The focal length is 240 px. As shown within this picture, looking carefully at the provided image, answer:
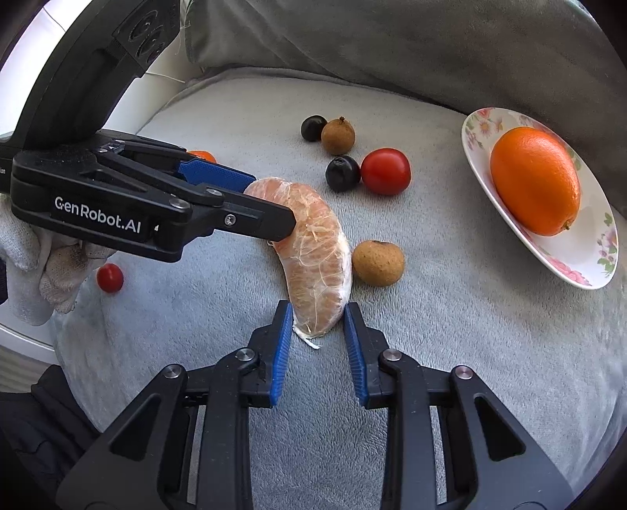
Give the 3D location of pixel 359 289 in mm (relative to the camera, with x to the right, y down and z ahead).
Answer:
(24, 23, 129)

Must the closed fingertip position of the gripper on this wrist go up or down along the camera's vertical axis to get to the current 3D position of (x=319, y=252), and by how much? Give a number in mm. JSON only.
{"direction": "up", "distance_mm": 34}

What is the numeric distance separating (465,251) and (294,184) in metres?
0.112

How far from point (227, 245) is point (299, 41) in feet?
0.827

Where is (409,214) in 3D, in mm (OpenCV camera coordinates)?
(61, -21, 147)

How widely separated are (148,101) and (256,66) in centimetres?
19.7

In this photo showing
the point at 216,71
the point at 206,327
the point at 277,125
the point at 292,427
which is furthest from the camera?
the point at 216,71

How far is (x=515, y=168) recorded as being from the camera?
10.0cm

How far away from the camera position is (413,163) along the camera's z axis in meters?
0.166

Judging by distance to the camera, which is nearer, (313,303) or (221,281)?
(313,303)

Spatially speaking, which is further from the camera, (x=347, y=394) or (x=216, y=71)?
(x=216, y=71)

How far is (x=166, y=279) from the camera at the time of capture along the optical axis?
0.147 m

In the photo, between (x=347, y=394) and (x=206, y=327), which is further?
(x=206, y=327)

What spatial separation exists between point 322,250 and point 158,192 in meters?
0.078

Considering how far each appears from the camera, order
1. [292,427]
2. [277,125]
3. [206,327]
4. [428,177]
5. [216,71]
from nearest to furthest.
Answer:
[292,427], [206,327], [428,177], [277,125], [216,71]

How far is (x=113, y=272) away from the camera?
0.143 meters

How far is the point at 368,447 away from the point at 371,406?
0.053 m

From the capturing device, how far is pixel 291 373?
11.0 centimetres

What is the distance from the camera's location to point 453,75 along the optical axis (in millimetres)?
163

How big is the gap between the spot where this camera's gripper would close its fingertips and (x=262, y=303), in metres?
0.031

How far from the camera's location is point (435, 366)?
10.1 cm

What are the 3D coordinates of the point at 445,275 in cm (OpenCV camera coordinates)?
(7.5, 1.6, 12.4)

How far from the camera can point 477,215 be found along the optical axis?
13.8cm

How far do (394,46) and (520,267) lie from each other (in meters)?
0.226

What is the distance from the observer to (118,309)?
0.458 feet

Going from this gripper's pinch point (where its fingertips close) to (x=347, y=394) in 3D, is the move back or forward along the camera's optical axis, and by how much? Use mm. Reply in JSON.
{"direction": "back", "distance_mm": 27}

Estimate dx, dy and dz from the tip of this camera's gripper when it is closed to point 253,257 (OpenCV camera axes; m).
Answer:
(-0.039, -0.030, 0.019)
